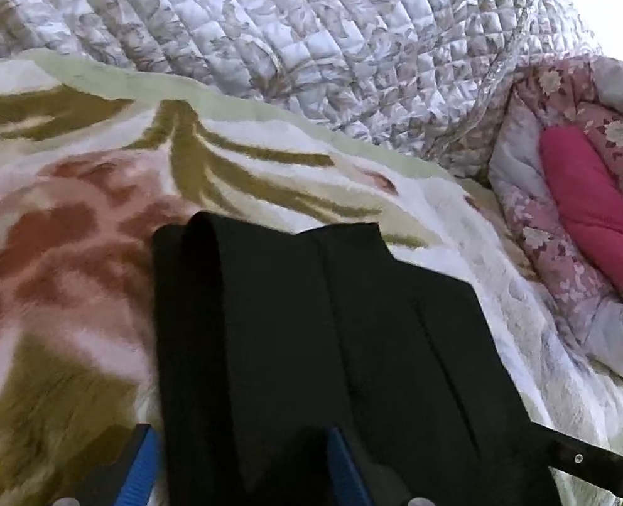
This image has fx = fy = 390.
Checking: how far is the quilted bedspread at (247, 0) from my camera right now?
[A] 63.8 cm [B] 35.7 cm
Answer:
B
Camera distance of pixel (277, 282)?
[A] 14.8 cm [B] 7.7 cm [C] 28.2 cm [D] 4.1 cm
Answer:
A
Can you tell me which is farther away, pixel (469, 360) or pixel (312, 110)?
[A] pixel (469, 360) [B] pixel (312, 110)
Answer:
B
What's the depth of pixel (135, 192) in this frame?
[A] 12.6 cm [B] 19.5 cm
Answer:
B
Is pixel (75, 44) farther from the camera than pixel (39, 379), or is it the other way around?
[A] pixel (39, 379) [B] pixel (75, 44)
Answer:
B
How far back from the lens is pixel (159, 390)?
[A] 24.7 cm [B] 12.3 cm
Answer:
B
